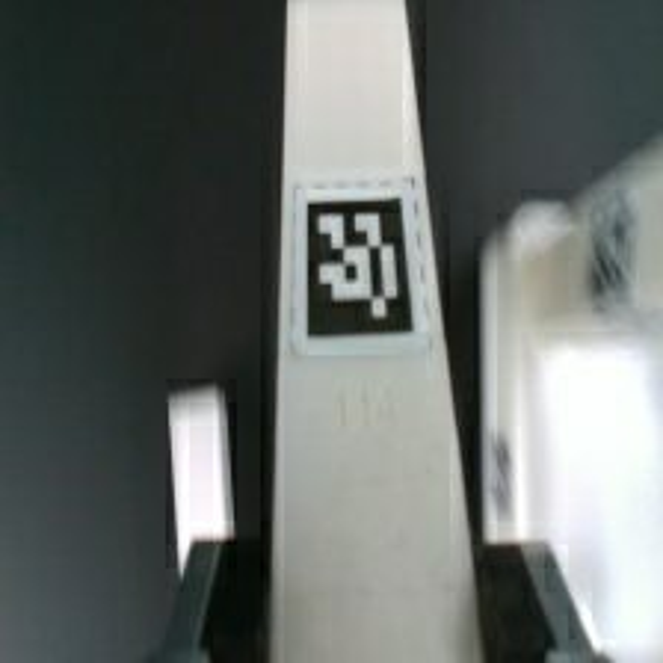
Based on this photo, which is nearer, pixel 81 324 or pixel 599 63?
pixel 81 324

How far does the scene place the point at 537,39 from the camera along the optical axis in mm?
272

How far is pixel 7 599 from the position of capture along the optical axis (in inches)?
9.06

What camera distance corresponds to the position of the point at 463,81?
0.266 m

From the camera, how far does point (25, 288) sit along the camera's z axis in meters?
0.236

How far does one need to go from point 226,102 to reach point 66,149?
8.2 centimetres

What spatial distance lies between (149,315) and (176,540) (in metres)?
0.066

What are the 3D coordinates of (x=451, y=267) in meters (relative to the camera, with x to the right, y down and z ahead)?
(0.064, -0.018, 0.260)

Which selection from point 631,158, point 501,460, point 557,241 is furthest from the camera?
point 631,158

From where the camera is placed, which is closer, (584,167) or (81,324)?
(81,324)

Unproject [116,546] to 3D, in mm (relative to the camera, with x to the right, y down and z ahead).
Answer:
(-111, 62, 237)

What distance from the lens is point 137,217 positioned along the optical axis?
24.4cm

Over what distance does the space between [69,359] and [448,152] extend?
209mm

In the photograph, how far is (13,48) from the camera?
241mm

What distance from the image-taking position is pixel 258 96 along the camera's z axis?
253mm

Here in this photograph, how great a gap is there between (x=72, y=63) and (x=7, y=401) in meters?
0.102

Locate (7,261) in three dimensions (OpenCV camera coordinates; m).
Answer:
(-0.166, -0.018, 0.236)

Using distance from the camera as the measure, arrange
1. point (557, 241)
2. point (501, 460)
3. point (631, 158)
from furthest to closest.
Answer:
point (631, 158)
point (501, 460)
point (557, 241)

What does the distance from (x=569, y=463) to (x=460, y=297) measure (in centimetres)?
8.0

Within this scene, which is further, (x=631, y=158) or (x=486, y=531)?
(x=631, y=158)

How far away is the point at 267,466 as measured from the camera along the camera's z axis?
245mm

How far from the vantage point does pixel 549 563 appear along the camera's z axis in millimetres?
82

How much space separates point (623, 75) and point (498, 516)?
0.544 feet
